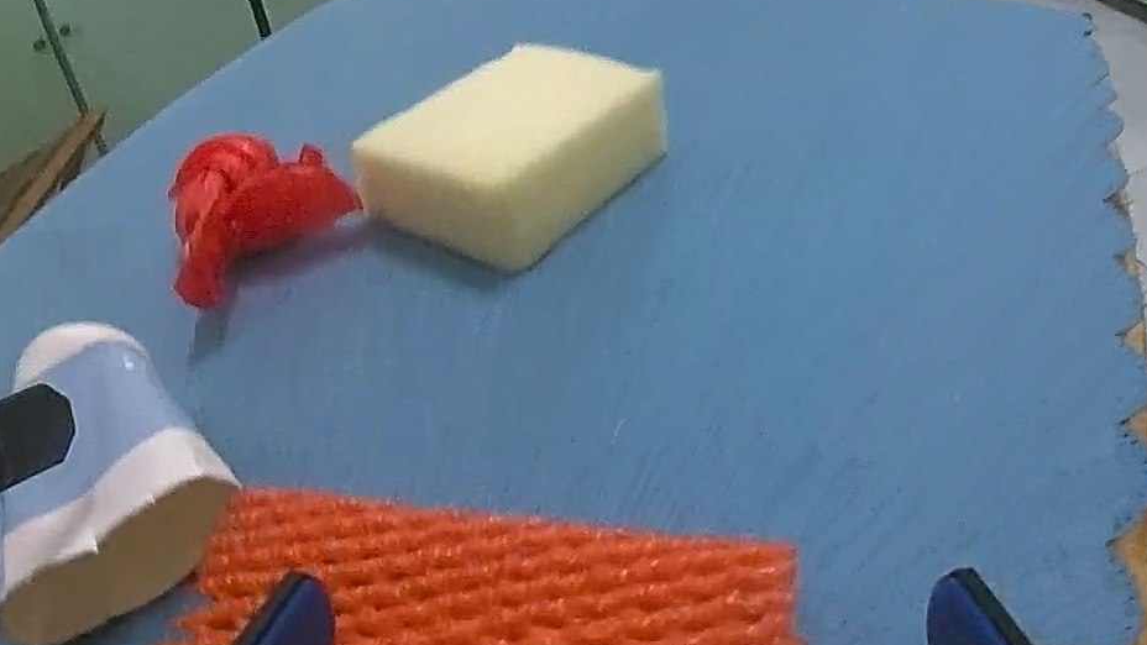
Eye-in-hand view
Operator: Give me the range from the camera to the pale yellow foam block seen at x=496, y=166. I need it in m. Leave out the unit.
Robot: 0.218
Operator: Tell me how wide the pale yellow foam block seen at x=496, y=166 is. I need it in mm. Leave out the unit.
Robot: 105
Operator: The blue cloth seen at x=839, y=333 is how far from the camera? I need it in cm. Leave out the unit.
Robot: 20.0
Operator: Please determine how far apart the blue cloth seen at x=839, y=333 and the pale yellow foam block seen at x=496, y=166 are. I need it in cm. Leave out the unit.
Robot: 11.1
